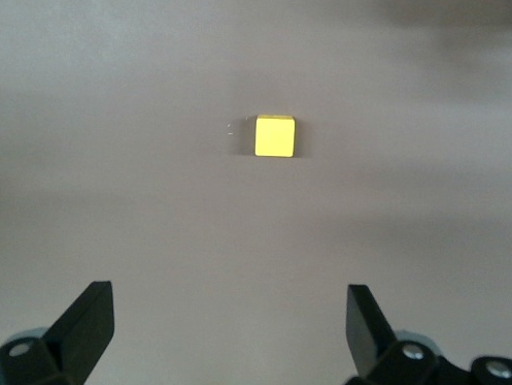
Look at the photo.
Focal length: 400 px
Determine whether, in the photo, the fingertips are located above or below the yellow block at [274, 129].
The fingertips appear below the yellow block at [274, 129] in the photo.
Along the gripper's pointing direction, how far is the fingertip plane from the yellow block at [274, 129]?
35.0 cm in the pointing direction.
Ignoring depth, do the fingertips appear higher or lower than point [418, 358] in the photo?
The fingertips are higher in the photo.
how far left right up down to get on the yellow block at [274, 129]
3.2 cm to the right and 4.4 cm up should do it.
